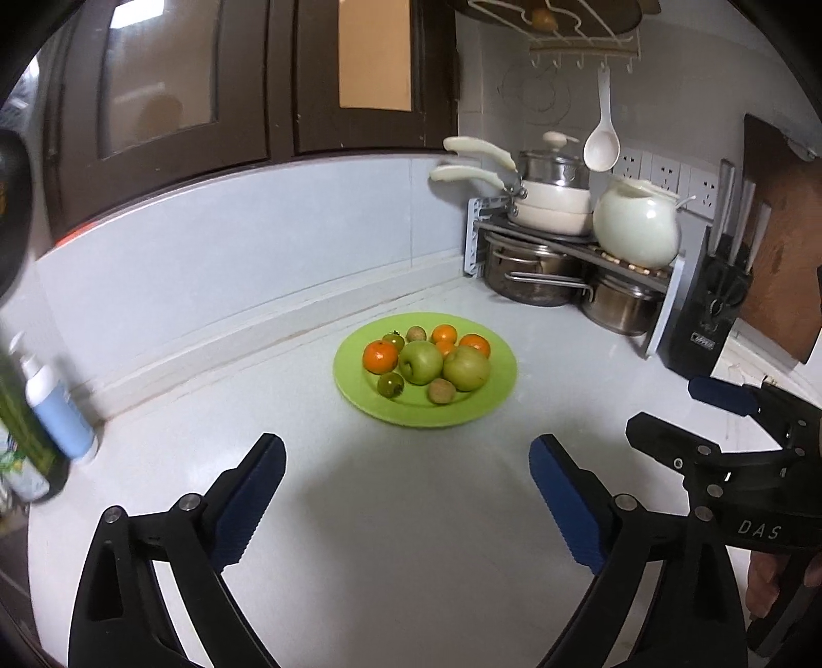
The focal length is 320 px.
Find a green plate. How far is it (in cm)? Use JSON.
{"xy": [412, 409], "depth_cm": 31.8}
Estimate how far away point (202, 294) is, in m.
0.354
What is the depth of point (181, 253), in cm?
31.0
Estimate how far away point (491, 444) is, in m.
0.293
